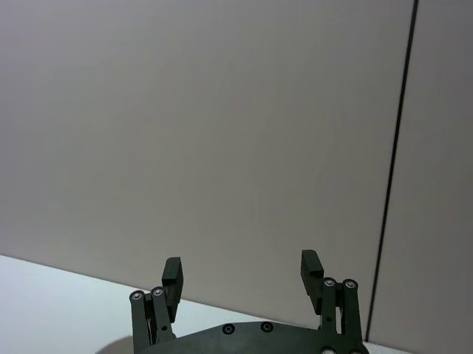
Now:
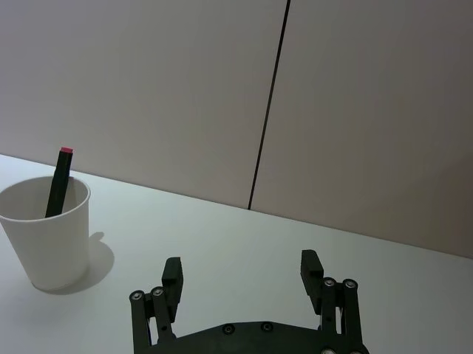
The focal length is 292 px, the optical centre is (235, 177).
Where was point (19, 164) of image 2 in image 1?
[99, 287]
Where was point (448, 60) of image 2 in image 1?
out of view
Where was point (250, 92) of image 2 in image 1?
[362, 201]
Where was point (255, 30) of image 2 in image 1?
[365, 132]
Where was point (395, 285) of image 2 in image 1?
out of view
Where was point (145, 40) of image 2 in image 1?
[234, 154]
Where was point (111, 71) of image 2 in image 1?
[197, 188]
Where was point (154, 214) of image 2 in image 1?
out of view
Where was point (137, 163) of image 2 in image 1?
[224, 285]
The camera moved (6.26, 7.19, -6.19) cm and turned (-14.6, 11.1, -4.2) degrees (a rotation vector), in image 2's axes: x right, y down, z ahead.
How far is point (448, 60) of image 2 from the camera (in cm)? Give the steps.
Same point in image 1: out of view, so can't triangulate
Depth ≈ 35.9 cm
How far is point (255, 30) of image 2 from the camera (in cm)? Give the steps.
Same point in image 1: (365, 132)
Lens distortion: small
Corrected for the turn = (365, 132) rotated by (14.6, -11.1, 4.2) degrees = (314, 65)
Parallax in x = 314 − 255 = 59 px
Pixels from centre = 314 − 235 = 79 px
Depth = (focal length × move right − pixels from centre × move ahead) ÷ parallax = (292 × 6.26 − 79 × (-6.19)) ÷ 59 = (1827.92 − (-489.01)) ÷ 59 = 2316.93 ÷ 59 = 39.3 cm
